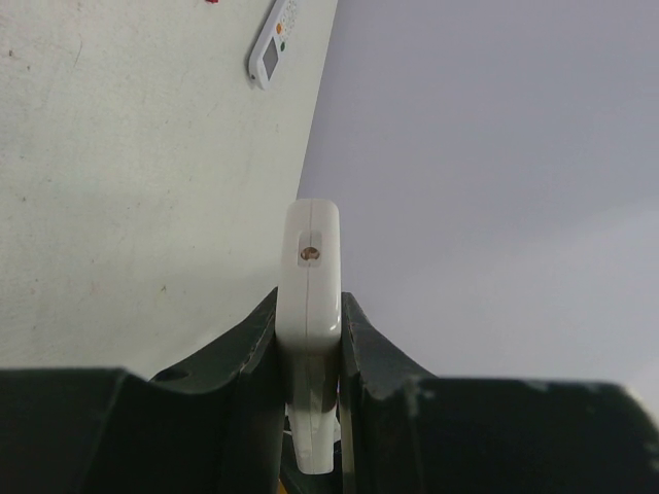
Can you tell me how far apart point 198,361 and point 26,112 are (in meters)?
0.230

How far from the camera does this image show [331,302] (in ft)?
0.339

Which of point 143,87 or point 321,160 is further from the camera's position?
point 321,160

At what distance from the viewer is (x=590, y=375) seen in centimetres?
76.5

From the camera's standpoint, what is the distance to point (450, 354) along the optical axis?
0.812 m

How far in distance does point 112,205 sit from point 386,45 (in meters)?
0.653

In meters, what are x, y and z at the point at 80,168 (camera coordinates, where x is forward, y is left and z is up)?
(0.274, 0.169, 0.057)

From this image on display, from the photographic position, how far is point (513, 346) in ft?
2.586

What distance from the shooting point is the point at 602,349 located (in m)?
0.757

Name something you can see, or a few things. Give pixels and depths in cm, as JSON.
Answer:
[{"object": "remote", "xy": [311, 258], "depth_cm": 11.0}]

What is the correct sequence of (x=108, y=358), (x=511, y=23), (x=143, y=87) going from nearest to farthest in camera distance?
(x=143, y=87), (x=108, y=358), (x=511, y=23)

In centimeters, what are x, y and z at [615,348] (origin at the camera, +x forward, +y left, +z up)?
(75.3, -54.2, -18.2)

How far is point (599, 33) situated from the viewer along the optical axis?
706mm

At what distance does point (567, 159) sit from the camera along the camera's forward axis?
0.736 m

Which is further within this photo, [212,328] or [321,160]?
[321,160]

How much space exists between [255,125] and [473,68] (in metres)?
0.461

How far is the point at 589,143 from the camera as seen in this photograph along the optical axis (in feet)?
2.384

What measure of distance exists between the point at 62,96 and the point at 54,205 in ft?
0.226
